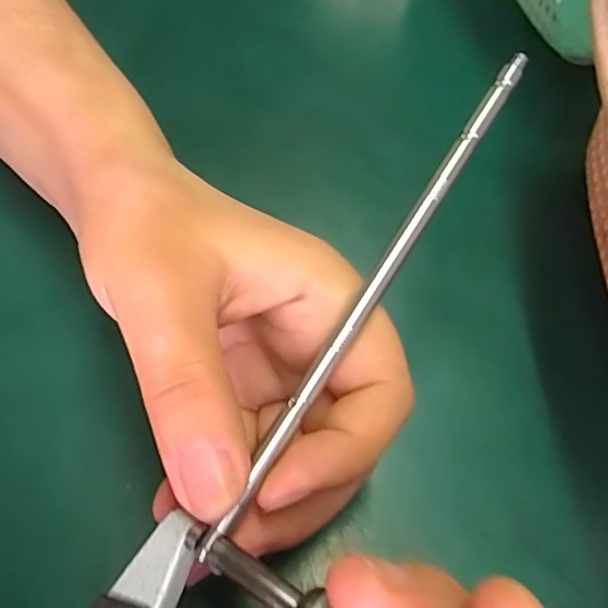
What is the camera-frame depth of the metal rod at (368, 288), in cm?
15.0
